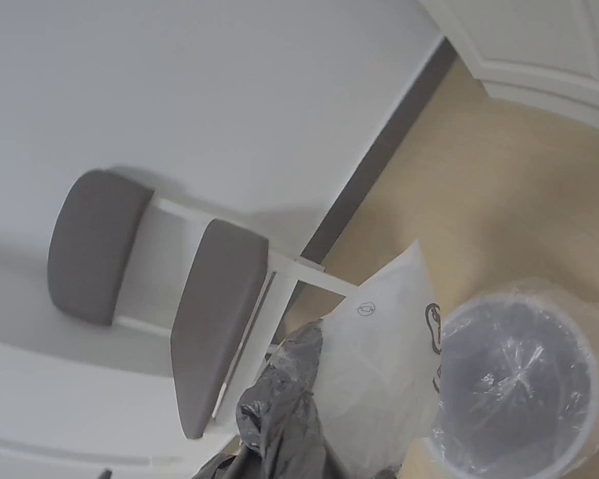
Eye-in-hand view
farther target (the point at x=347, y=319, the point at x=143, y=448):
The point at x=143, y=448
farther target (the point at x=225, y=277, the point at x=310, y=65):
The point at x=310, y=65
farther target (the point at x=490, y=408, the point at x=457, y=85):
The point at x=457, y=85
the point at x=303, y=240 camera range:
90 cm
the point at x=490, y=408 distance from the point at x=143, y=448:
108 cm
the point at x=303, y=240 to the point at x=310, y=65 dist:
52 cm
